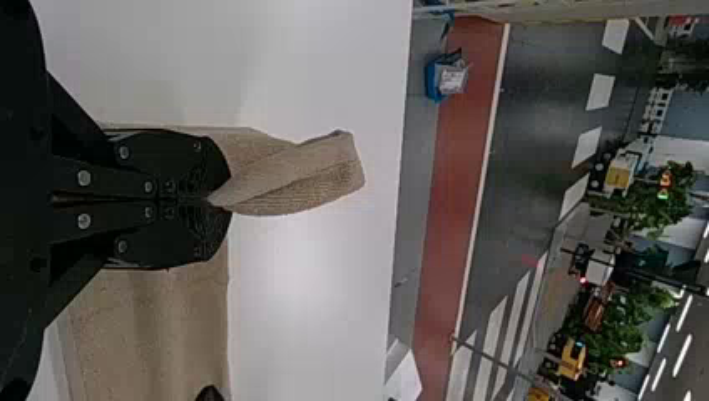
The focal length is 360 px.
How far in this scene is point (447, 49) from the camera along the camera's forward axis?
228.8 cm

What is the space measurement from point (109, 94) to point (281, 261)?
0.282 metres

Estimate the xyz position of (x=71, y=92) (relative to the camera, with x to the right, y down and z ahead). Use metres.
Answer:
(-0.223, -0.084, 0.282)

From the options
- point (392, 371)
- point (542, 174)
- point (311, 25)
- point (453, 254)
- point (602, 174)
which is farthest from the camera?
point (602, 174)

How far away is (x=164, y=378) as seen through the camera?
0.386 metres

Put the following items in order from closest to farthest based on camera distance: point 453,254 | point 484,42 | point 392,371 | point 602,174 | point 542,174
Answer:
1. point 392,371
2. point 484,42
3. point 453,254
4. point 542,174
5. point 602,174

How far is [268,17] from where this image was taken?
0.389 metres

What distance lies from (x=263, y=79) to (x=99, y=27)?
0.515 ft

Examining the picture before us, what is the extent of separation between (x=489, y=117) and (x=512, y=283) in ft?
9.063

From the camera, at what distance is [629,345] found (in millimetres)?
8558

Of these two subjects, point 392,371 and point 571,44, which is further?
point 571,44

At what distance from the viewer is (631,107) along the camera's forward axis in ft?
29.961

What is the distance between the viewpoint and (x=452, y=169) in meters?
2.847

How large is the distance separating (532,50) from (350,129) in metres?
3.484

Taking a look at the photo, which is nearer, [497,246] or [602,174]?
[497,246]

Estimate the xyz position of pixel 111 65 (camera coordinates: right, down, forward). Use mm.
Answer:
(-201, -110, 297)

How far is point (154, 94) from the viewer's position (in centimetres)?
32.6

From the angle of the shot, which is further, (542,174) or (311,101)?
(542,174)

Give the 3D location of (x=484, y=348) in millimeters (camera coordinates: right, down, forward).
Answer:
(1648, 1907, 4589)

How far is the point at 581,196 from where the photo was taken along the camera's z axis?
23.184 ft

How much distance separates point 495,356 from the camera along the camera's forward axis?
5.063m

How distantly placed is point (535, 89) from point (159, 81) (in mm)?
4040

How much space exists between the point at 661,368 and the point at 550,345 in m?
2.595
